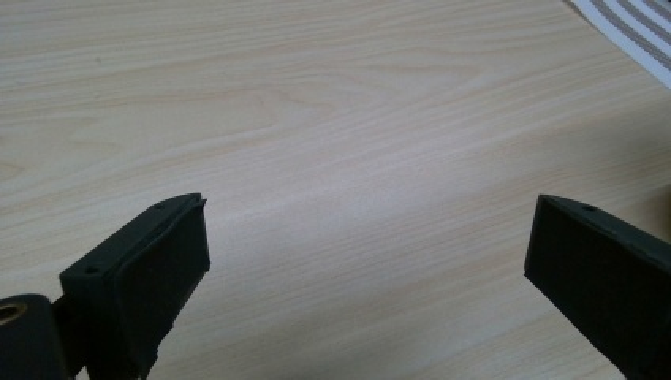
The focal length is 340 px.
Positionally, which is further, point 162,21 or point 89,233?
point 162,21

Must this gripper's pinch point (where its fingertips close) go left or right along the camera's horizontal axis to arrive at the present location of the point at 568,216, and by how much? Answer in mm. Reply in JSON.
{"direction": "right", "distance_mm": 43}

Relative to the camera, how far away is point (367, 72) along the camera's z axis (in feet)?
0.655

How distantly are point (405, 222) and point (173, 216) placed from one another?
101 millimetres

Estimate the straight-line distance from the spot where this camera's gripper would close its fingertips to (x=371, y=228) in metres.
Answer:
0.037

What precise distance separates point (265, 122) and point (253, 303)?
3.53 inches

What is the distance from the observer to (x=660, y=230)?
15.8cm

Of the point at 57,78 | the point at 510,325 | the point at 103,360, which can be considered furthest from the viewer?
the point at 57,78

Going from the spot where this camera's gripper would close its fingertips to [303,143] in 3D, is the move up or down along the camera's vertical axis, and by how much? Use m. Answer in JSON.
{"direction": "up", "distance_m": 0.031}

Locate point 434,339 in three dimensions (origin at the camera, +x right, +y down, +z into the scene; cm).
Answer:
(3.7, 5.6, 12.8)

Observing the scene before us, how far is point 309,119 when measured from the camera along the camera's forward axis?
0.178m

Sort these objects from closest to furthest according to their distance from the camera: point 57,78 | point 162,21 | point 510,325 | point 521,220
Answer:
point 510,325
point 521,220
point 57,78
point 162,21

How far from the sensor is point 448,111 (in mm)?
188

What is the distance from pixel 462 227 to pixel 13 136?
0.214 metres

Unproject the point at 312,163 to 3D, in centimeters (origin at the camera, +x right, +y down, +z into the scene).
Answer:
(-1.1, -1.3, 16.4)

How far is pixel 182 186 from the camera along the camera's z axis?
0.506 feet

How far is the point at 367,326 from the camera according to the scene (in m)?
0.129

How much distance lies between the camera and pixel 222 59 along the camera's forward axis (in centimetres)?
19.7

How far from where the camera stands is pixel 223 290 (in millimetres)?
132

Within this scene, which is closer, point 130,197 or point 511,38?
point 130,197

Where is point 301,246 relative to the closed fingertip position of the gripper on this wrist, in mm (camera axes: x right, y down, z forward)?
(-24, 16, 30)

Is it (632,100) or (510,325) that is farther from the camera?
(632,100)

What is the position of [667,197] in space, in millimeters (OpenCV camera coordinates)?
(163, 3, 168)

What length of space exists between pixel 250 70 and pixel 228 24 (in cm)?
4.5

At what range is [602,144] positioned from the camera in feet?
0.597

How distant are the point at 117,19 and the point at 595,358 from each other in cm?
29.7

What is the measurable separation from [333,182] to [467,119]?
84mm
